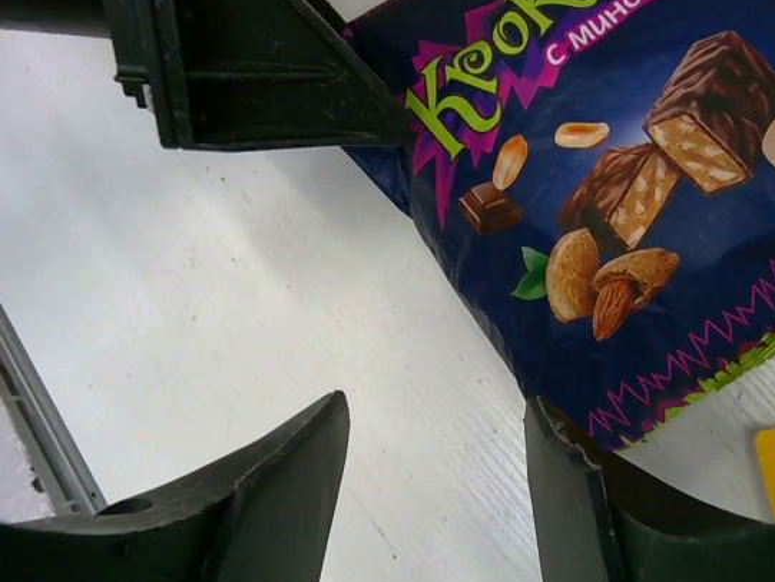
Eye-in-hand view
[request] you're the gripper. is the bag @ (645, 181) less than 6 cm from your fingertips? Write 1 for yes and 0 for no.
[reply] 0
